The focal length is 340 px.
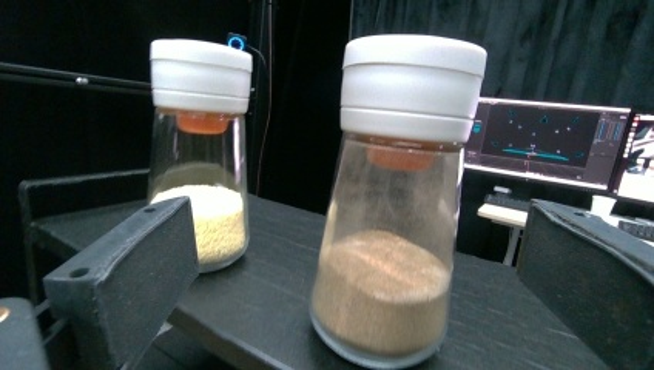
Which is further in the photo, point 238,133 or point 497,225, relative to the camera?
point 497,225

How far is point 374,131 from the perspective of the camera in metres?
0.122

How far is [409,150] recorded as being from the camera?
0.392 ft

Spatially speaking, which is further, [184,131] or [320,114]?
[320,114]

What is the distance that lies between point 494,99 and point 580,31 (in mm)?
451

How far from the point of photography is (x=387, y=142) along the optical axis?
12.1 centimetres

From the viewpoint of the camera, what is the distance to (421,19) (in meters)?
1.819

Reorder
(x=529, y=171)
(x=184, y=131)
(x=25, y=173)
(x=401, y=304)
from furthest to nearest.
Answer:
1. (x=529, y=171)
2. (x=25, y=173)
3. (x=184, y=131)
4. (x=401, y=304)

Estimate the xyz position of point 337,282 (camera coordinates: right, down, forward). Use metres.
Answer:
(0.004, 0.039, 0.132)

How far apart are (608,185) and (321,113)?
3.839 feet

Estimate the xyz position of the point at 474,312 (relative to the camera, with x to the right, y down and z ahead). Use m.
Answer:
(0.080, 0.069, 0.180)

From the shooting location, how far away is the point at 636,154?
1.264 m

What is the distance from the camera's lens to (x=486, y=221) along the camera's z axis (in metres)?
1.612

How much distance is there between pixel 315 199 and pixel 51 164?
0.908 metres

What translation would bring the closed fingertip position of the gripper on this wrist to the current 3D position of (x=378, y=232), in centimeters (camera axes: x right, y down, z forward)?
(1.1, 1.1, 1.2)

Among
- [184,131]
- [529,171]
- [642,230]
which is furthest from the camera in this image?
[529,171]

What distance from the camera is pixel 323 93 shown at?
130.4 centimetres

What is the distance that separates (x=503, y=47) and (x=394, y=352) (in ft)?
6.089

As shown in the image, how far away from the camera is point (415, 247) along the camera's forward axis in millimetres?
123

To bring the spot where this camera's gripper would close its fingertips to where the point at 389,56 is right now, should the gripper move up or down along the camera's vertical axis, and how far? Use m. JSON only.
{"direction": "up", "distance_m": 0.052}

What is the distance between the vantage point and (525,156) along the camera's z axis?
4.753 feet

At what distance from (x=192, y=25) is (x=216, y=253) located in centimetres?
110.8

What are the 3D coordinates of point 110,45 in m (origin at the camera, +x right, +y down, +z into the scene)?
(-0.583, -0.376, 0.898)

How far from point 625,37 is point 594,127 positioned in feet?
1.351

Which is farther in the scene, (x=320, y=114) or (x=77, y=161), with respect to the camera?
(x=320, y=114)

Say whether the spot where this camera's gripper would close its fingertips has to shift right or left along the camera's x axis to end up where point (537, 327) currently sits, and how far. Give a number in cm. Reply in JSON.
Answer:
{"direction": "right", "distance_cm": 10.0}

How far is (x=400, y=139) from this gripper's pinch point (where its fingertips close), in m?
0.030
